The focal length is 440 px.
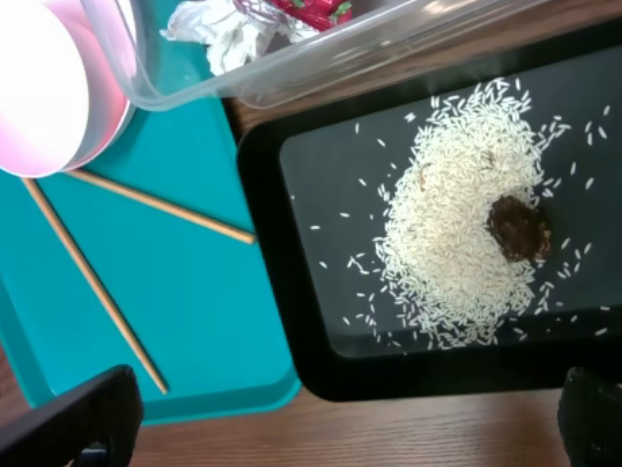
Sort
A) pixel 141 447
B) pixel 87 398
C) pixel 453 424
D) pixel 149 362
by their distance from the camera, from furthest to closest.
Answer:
1. pixel 141 447
2. pixel 149 362
3. pixel 453 424
4. pixel 87 398

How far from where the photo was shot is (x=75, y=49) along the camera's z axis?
280 millimetres

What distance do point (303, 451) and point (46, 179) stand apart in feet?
1.026

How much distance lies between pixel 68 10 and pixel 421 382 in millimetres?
350

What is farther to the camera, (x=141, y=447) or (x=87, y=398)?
(x=141, y=447)

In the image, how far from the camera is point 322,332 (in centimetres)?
32.5

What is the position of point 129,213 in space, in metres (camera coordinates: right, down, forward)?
(-0.145, -0.016, 0.364)

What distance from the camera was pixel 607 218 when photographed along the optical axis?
240 mm

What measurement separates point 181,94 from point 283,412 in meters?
0.264

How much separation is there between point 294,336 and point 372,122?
151 millimetres

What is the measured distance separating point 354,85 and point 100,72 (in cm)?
16.3

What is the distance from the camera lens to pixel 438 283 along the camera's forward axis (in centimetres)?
28.5

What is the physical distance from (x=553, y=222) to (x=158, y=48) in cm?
24.6

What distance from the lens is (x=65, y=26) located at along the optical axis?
11.14 inches

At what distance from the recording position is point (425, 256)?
11.17 inches

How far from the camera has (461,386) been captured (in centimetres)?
26.9

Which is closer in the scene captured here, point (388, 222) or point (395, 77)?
point (395, 77)

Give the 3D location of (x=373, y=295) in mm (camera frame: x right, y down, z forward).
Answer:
(44, 43, 305)

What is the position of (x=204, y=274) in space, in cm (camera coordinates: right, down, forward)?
(-8.2, 3.2, 35.3)

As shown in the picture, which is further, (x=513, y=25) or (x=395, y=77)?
(x=395, y=77)

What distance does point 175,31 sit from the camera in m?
0.241

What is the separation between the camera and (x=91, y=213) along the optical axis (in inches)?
14.90

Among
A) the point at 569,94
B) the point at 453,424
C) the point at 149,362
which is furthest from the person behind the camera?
the point at 149,362
